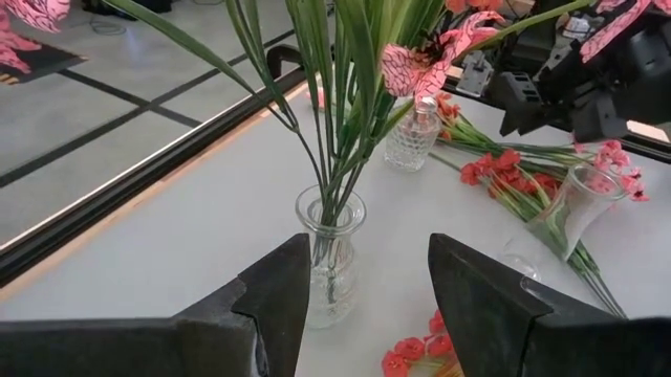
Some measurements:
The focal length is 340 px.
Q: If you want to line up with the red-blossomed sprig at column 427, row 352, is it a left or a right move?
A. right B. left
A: A
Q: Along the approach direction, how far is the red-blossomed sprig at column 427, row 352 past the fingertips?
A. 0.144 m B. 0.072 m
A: A
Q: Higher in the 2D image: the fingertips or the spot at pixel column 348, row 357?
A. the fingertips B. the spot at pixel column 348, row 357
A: A
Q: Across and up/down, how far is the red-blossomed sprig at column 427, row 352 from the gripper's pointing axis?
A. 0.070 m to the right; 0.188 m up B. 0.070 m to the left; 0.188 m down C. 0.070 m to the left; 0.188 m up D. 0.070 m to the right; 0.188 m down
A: D
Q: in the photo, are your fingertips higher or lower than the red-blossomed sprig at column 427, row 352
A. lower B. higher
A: B
